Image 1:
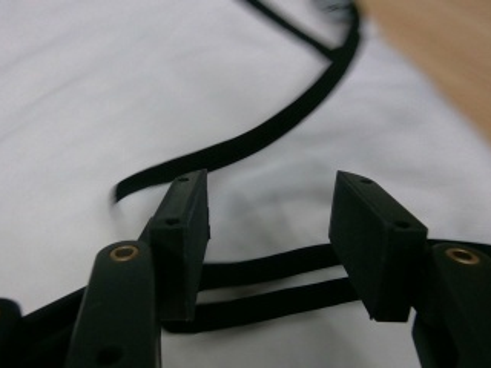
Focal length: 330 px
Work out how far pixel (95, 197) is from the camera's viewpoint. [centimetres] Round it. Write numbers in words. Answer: thirteen centimetres
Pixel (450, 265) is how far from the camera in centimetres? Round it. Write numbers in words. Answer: six centimetres
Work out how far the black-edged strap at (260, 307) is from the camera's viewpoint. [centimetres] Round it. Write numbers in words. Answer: eleven centimetres
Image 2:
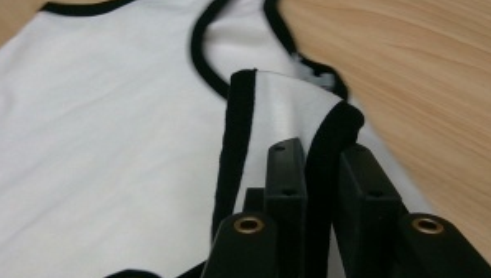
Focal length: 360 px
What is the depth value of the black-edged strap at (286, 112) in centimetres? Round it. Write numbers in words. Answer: twelve centimetres
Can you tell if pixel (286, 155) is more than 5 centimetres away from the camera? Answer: yep
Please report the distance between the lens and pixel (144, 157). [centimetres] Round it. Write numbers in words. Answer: seventeen centimetres
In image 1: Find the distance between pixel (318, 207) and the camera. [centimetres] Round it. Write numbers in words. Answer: thirteen centimetres
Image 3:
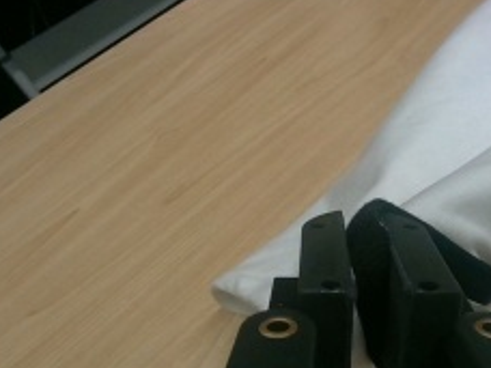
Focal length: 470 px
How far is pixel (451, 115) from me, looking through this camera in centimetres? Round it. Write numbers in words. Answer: eighteen centimetres
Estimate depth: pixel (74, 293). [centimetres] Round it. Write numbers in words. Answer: twenty-six centimetres
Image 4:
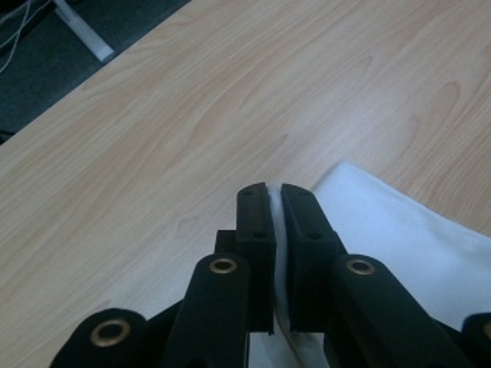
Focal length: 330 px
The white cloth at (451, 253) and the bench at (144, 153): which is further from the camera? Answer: the bench
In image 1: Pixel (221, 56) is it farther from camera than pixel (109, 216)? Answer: yep
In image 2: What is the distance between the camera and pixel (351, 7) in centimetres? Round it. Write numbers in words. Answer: twenty-one centimetres
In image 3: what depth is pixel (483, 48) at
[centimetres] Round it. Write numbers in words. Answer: nineteen centimetres
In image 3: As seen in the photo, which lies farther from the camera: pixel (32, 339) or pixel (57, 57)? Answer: pixel (57, 57)
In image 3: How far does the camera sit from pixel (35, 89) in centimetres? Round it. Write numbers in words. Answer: one hundred seventy-six centimetres
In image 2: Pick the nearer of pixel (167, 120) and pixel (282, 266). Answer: pixel (282, 266)
